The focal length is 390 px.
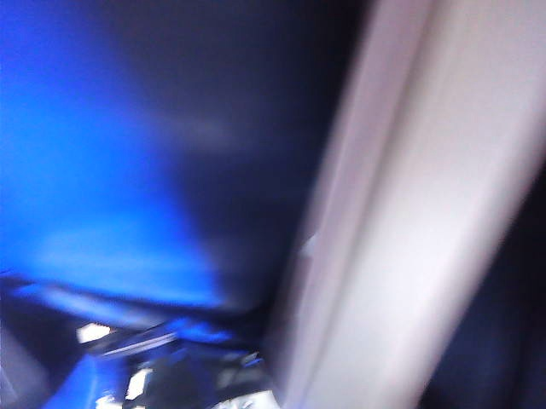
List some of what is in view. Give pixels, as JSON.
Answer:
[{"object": "pale book", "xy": [426, 214]}]

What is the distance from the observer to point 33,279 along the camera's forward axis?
21.8 cm
